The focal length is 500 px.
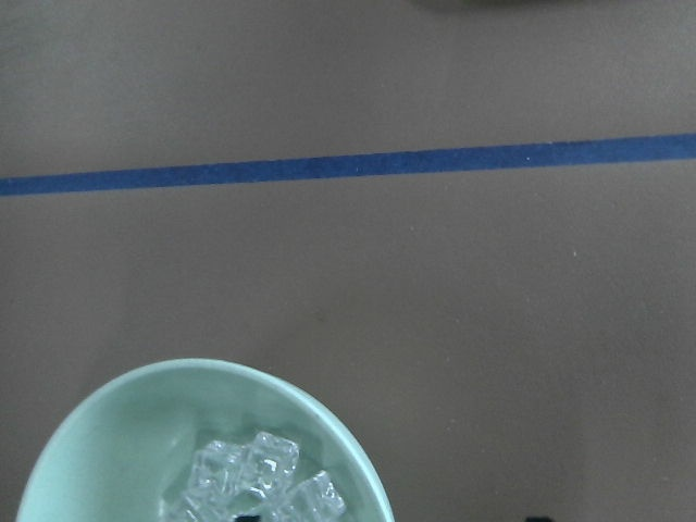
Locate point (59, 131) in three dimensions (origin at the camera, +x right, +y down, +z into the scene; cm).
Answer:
(-15.7, -6.9, 27.1)

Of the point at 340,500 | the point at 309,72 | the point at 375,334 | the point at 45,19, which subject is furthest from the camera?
the point at 45,19

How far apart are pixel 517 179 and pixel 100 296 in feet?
0.669

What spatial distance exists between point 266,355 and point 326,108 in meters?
0.116

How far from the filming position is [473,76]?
217mm

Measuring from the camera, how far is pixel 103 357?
244mm

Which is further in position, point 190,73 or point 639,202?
point 190,73

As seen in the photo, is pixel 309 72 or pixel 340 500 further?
pixel 309 72

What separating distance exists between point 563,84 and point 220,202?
16.0cm

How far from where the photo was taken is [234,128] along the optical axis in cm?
24.4

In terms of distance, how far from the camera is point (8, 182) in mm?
275

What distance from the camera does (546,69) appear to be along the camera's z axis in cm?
21.0

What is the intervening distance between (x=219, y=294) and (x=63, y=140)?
0.128m

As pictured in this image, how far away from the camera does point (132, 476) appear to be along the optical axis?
0.202 meters

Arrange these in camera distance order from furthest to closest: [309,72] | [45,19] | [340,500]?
[45,19] > [309,72] > [340,500]

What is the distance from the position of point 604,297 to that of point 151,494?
19.8 centimetres

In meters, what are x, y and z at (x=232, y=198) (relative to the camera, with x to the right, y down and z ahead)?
(-0.056, -0.029, 0.238)

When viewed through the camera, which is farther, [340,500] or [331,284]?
[331,284]

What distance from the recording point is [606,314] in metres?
0.191

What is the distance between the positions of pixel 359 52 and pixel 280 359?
14.4 cm

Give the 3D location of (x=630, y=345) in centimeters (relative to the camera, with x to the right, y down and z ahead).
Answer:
(10.5, 3.2, 18.8)

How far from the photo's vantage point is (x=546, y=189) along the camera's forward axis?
0.665 feet

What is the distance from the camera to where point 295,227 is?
0.228m
